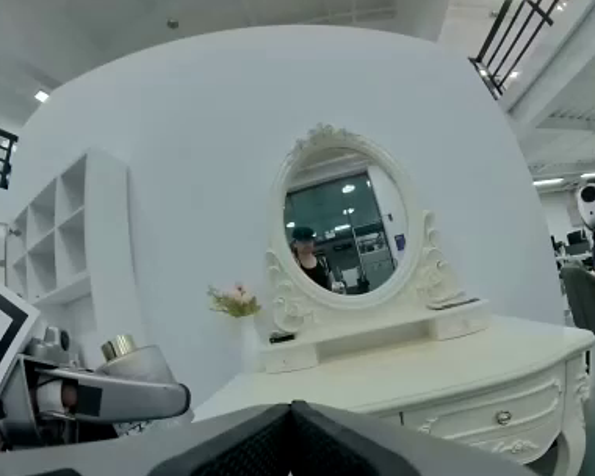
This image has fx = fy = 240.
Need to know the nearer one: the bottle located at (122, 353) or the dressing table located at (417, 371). Comparing how far the bottle located at (122, 353) and the dressing table located at (417, 371) are from the camera, the nearer is the bottle.
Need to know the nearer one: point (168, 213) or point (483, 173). Looking at point (168, 213) and point (483, 173), what sits nearer the lens is point (483, 173).
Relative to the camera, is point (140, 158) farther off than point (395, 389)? Yes
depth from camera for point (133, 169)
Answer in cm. The image puts point (133, 169) at a depth of 113.2 centimetres.
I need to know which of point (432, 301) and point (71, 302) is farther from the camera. When point (432, 301) and point (71, 302) are compared by camera distance, the farther is point (71, 302).
